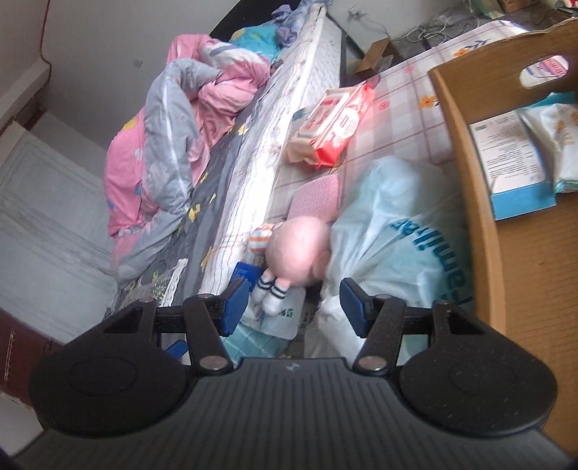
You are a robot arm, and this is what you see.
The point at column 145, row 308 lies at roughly 7.5 cm from the camera.
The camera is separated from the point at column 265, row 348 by 35.1 cm.
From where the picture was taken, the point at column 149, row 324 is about 6.6 cm away.
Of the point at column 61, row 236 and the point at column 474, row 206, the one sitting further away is the point at column 61, row 236.
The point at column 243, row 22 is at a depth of 147.2 cm.
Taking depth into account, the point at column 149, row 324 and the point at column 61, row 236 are 288.7 cm apart.
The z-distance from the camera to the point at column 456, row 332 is 7.0 cm.
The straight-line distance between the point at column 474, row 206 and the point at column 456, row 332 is 10.3 cm.
